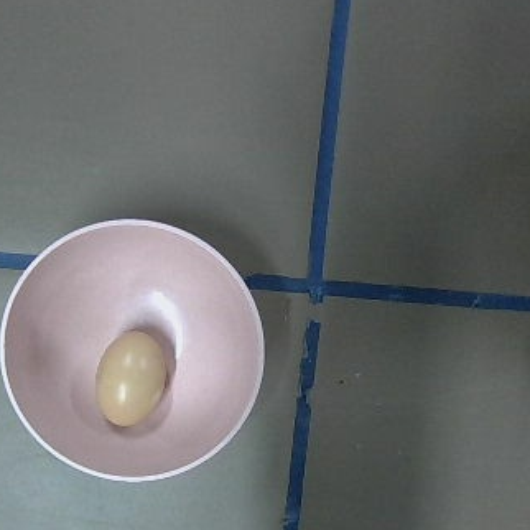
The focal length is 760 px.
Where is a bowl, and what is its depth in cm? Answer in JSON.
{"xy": [117, 277], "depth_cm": 48.2}
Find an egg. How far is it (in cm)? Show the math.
Pixel: (132, 371)
Opposite edges: (130, 331), (130, 425)
Size in pixels = 425 − 331 = 94 px
Physical size ≈ 5.8 cm
Distance from the camera = focal length × physical size ÷ size in pixels = 760 × 5.8 ÷ 94 = 46.9 cm
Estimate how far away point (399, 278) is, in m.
0.489
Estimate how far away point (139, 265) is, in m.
0.475
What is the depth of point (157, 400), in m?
0.474
